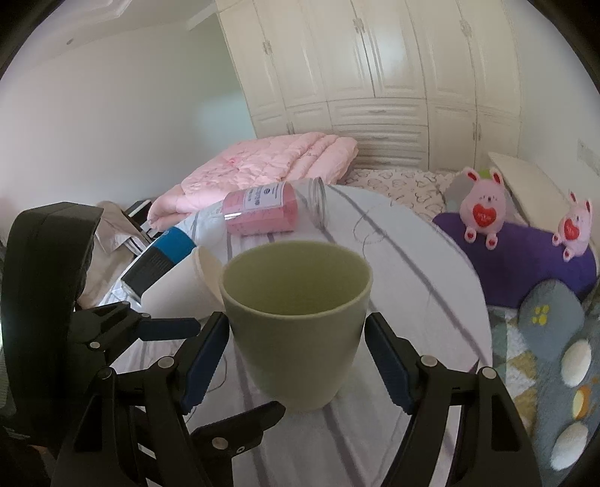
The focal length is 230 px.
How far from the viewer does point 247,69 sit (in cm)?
155.7

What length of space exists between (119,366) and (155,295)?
0.380 ft

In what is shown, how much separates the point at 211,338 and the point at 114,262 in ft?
3.303

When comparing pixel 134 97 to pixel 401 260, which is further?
pixel 134 97

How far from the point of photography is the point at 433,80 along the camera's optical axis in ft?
3.411

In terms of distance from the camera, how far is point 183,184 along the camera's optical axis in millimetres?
1211

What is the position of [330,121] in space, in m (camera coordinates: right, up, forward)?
(0.290, 1.108, 1.655)

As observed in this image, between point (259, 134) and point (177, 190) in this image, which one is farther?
point (259, 134)

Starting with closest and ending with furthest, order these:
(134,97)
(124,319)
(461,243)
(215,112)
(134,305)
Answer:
(124,319)
(134,305)
(461,243)
(134,97)
(215,112)

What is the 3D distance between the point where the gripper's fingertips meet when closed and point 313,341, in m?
0.038

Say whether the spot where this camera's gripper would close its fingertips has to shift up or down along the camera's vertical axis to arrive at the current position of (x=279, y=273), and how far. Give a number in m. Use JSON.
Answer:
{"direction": "up", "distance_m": 0.026}

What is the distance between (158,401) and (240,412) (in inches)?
4.82

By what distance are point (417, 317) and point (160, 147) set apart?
9.182 ft

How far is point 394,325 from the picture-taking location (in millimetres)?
177

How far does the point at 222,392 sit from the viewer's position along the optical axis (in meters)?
0.165

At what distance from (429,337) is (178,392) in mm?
180

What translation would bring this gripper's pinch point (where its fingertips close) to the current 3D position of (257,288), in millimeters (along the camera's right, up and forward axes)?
(-25, 16, 16)

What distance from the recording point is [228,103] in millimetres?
2505

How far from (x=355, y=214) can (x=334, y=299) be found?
0.192 metres

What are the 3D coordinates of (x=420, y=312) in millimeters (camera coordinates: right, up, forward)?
(110, -49, 178)

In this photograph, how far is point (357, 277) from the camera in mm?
126

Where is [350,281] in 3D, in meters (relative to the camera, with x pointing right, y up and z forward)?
(0.032, -0.014, 0.132)

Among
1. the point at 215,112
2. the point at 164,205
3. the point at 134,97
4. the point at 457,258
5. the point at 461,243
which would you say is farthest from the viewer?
the point at 215,112

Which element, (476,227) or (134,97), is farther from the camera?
(134,97)

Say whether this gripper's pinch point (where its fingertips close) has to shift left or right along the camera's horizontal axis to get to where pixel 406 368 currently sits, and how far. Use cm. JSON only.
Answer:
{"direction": "right", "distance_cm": 3.9}

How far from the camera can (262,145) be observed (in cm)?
136.9

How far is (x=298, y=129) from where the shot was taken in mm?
1829
